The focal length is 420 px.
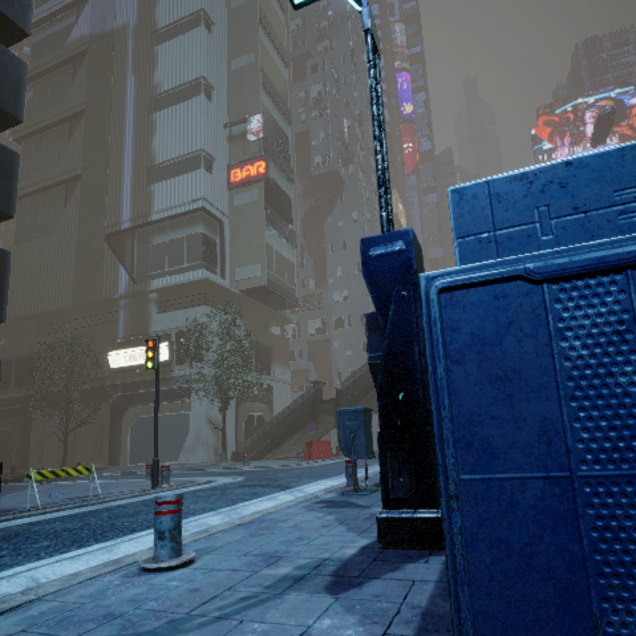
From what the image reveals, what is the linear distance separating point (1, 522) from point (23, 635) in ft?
19.8

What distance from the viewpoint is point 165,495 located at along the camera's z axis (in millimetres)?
3656

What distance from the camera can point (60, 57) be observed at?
137 feet

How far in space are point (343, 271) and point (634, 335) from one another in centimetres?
4721

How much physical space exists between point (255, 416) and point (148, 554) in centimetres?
2882

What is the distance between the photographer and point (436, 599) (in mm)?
2399

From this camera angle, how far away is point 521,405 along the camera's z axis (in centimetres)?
147

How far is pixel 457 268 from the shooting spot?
1.69 meters

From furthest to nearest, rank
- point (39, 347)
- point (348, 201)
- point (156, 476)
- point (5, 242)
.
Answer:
1. point (5, 242)
2. point (348, 201)
3. point (39, 347)
4. point (156, 476)

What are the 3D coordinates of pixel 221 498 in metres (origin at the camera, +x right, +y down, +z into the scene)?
(-1.86, 3.51, 8.02)

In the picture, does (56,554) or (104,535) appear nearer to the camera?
(56,554)

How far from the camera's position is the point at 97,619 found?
251 centimetres

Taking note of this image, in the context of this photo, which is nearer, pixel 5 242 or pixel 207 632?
pixel 207 632

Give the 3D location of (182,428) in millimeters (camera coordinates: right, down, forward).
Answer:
(-8655, 7197, 27306)

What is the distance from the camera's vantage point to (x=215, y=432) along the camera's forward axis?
27.4 m

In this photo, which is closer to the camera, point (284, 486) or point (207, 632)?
point (207, 632)

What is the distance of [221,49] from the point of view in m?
37.0

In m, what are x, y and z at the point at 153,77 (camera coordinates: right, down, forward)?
(-12.69, -18.48, 36.01)

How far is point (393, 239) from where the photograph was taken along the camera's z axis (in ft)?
14.3

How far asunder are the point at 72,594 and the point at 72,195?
131 ft

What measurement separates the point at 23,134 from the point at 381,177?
4781 centimetres

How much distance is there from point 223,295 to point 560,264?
103 feet

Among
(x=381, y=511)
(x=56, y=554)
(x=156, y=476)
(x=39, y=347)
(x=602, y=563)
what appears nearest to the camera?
(x=602, y=563)
